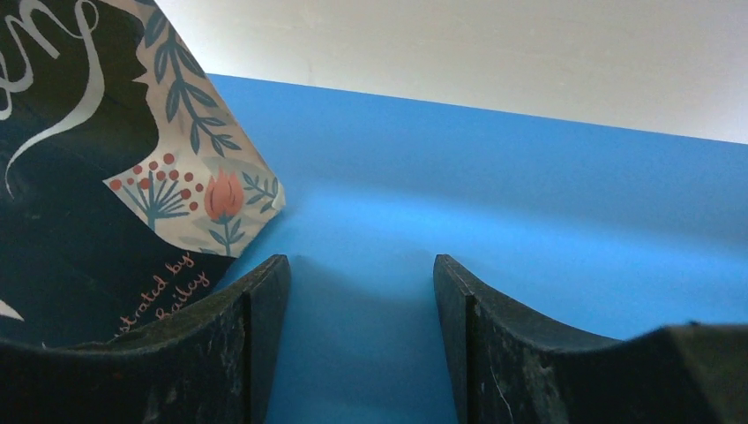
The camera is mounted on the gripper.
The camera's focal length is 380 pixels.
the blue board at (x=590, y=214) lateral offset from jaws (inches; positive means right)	4.1
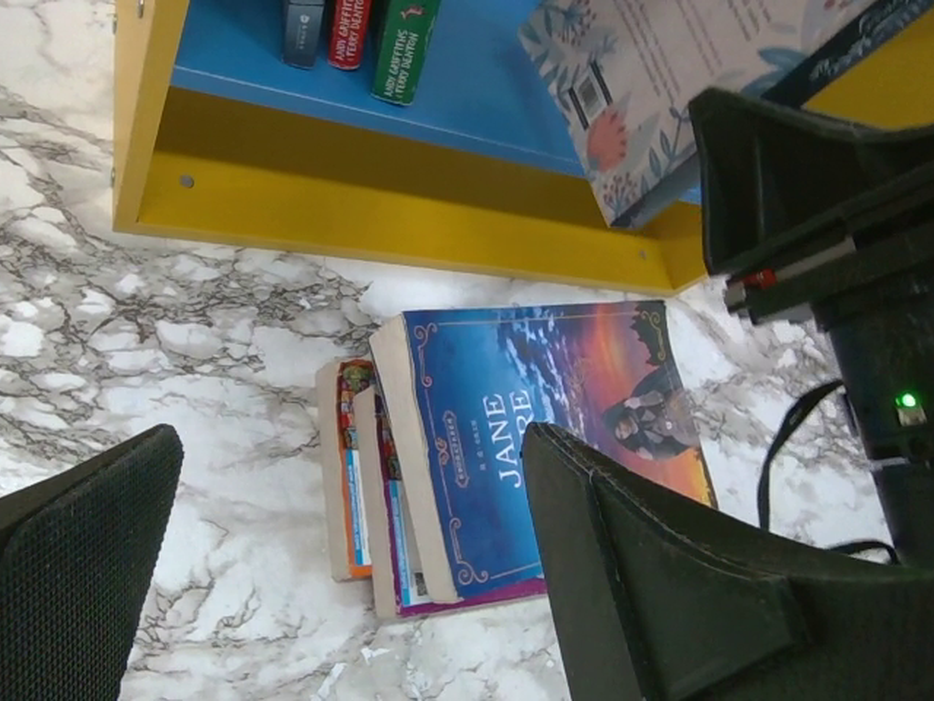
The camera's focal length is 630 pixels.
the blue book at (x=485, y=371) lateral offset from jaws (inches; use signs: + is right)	2.6
